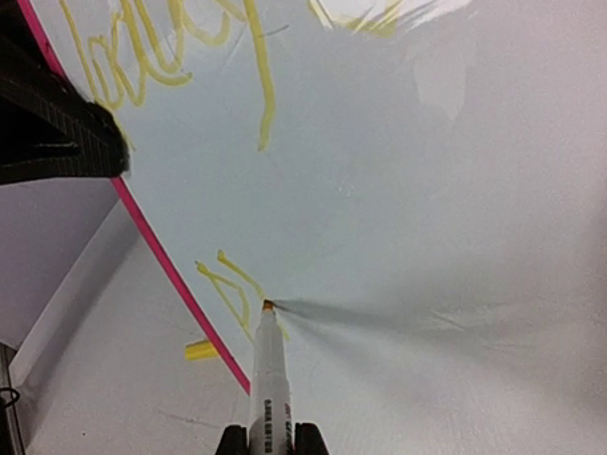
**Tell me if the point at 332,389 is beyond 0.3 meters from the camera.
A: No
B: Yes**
A

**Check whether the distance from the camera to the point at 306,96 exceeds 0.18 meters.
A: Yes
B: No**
B

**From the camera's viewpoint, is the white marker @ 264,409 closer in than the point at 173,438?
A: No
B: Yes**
B

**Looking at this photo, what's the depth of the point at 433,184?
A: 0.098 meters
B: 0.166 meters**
A

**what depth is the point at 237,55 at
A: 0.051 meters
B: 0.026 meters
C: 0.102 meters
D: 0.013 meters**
C

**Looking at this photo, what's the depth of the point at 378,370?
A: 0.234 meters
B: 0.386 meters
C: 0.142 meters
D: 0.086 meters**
C

